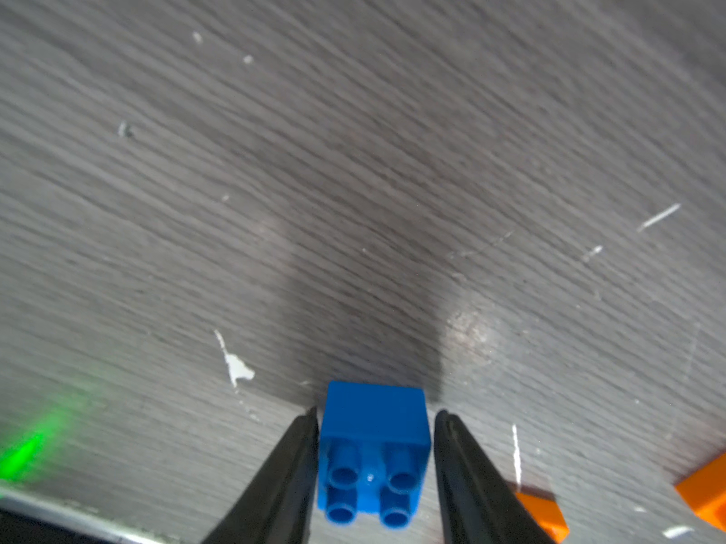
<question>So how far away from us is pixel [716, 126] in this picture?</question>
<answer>6.8 cm</answer>
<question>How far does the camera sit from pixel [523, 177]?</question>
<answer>7.3 cm</answer>
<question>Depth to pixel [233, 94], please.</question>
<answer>6.8 cm</answer>
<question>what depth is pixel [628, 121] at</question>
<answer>6.8 cm</answer>
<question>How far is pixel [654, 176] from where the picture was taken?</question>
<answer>7.2 cm</answer>
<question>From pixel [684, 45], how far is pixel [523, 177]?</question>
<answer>3.9 cm</answer>
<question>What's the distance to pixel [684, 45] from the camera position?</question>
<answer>6.2 cm</answer>
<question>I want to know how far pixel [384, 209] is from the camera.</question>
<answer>7.7 cm</answer>
